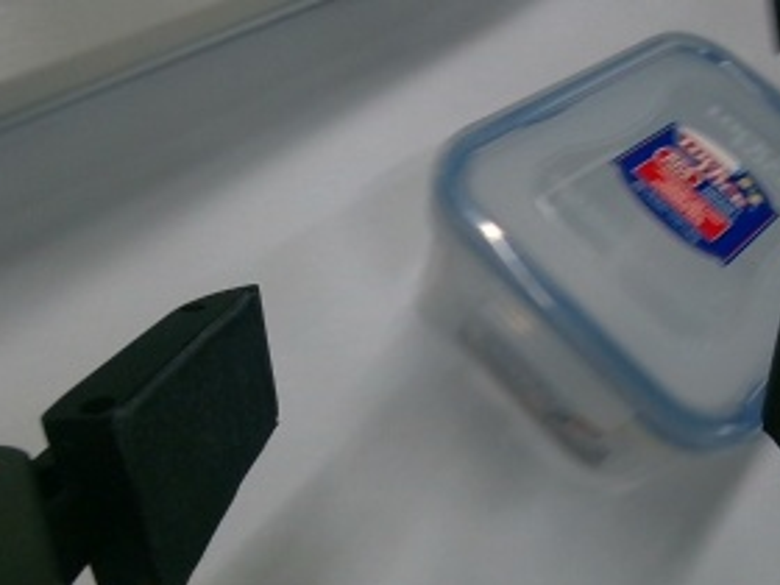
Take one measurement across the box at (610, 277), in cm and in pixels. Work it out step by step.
Actual size: about 12.1 cm
Edges: (518, 394), (765, 84)
Apparent size = sqrt((765 - 518)^2 + (394 - 84)^2) = 396 px
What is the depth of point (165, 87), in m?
0.188
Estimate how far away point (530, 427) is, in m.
0.163
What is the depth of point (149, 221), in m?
0.163
